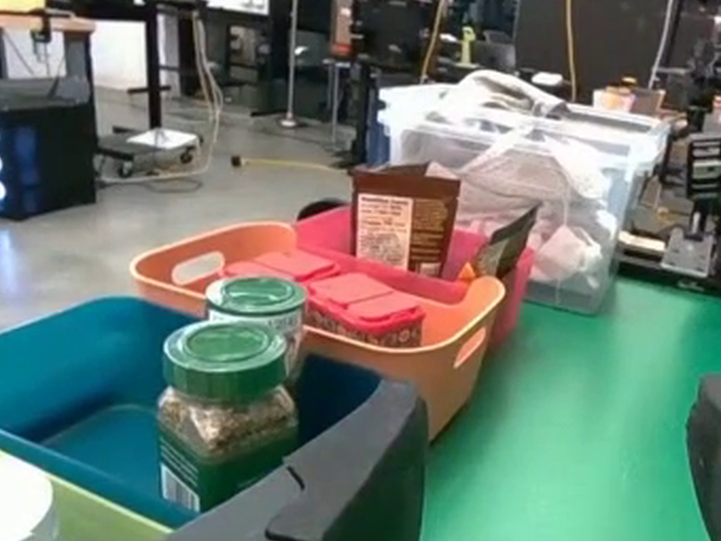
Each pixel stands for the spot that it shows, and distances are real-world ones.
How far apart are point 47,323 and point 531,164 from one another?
1.367ft

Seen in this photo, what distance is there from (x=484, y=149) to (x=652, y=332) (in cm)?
23.6

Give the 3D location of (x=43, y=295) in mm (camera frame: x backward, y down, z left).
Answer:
(-3038, 106, 1246)

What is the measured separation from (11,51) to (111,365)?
4767 mm

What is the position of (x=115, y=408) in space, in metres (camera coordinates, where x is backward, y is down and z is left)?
(-0.451, 0.085, 0.146)

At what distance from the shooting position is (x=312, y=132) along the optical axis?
19.806 ft

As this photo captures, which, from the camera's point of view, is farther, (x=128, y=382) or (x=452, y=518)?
(x=128, y=382)

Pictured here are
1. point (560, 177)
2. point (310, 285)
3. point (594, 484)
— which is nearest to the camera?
point (594, 484)

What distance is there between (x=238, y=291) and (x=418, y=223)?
23.9cm

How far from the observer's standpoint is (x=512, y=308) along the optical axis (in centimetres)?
57.9

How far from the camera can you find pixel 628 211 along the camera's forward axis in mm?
650

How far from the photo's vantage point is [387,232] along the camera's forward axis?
1.833 ft

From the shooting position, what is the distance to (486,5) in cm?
489.7

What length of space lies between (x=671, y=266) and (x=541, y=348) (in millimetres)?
299

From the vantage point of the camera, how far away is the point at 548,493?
379 millimetres

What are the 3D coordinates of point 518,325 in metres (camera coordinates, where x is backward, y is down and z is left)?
(-0.613, 0.050, -0.144)

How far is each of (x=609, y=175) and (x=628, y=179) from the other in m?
0.018

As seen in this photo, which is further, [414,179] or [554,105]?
[554,105]

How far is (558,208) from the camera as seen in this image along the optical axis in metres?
0.640

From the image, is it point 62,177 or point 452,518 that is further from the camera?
point 62,177

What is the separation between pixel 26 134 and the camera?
12.842ft

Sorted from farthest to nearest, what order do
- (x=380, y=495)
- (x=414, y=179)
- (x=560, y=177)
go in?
(x=560, y=177), (x=414, y=179), (x=380, y=495)

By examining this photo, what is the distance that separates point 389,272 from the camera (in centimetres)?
52.5
